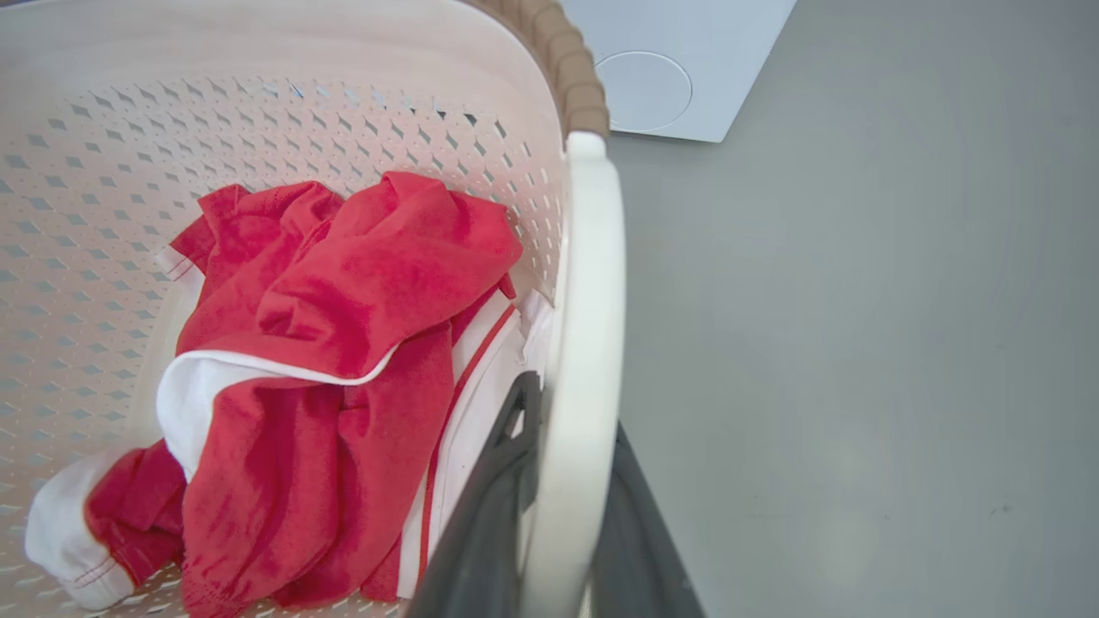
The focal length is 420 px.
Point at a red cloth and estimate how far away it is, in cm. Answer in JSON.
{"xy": [341, 280], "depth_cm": 17.3}
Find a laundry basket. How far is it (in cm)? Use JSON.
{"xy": [177, 97], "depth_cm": 17.7}
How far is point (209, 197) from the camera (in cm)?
22.0
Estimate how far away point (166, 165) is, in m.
0.210
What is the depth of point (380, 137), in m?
0.181
